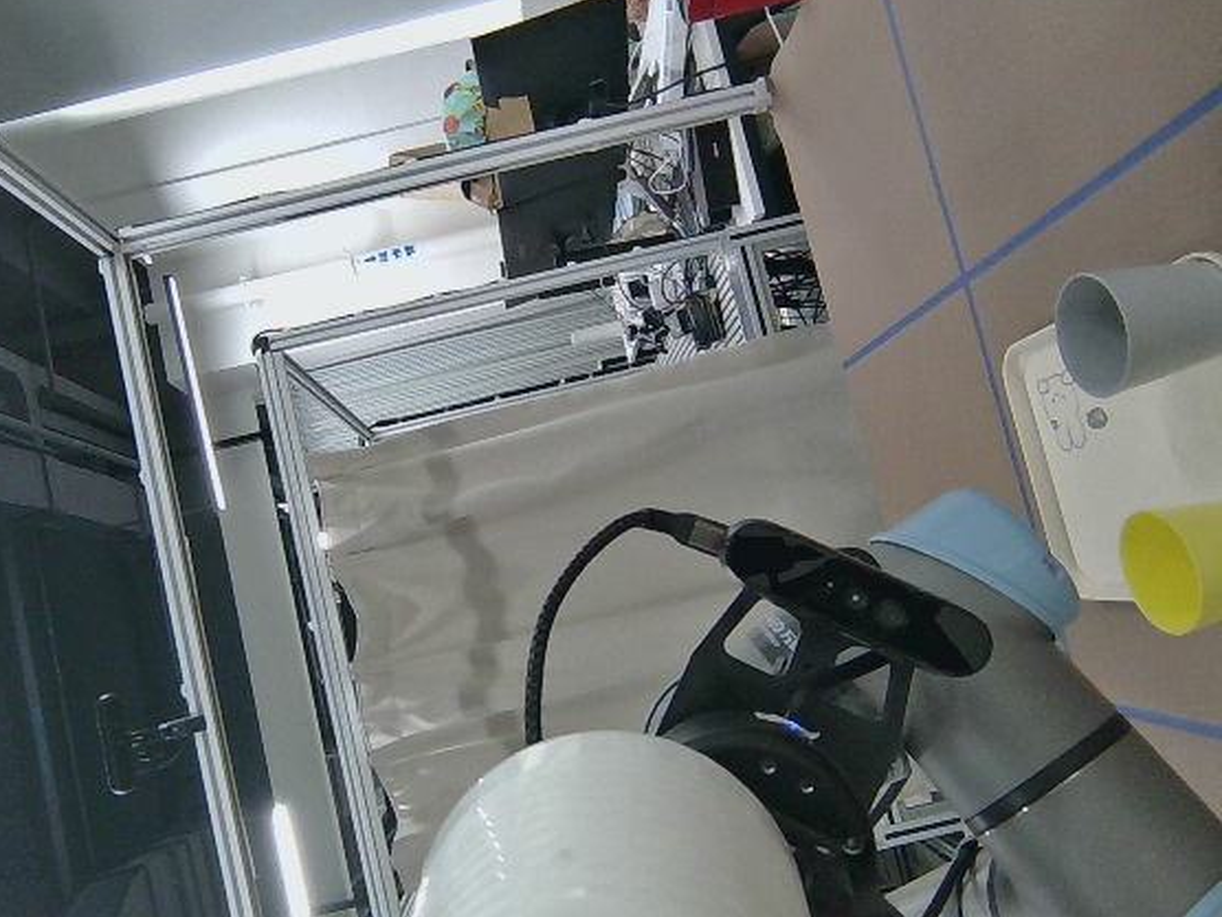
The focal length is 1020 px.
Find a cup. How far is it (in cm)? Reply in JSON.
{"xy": [1130, 326], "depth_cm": 57.9}
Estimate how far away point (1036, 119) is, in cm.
77.2
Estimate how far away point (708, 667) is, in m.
0.343
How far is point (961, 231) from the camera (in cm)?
93.3
